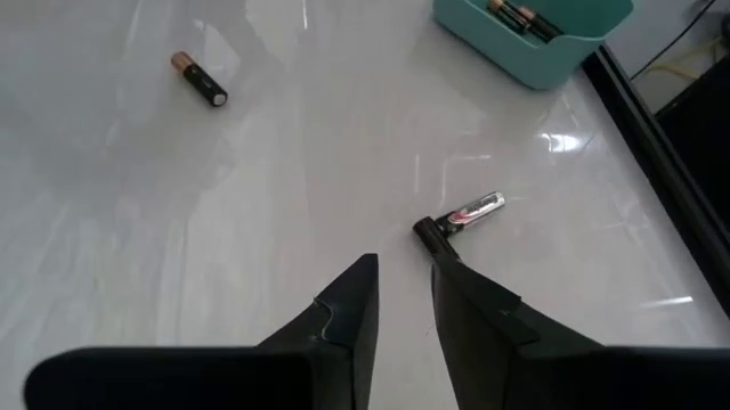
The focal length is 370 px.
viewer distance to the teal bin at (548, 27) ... 0.341 m
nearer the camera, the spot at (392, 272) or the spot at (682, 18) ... the spot at (392, 272)
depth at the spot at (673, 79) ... 1.749 m
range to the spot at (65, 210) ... 0.208 m
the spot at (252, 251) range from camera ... 0.213 m
